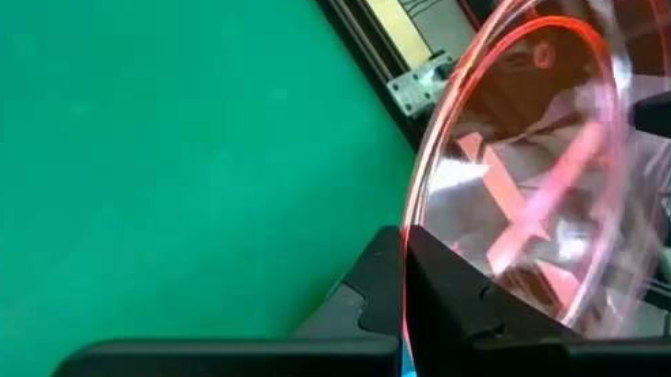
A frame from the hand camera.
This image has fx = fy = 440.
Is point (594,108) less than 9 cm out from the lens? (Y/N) N.
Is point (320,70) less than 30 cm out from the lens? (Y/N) N.
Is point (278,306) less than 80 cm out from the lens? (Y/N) Y.
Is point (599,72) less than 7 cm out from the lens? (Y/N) N.
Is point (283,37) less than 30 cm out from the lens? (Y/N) N.
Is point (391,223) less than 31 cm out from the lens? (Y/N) N.
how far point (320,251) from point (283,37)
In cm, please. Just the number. 24.9
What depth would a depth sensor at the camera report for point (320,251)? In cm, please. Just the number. 42.8
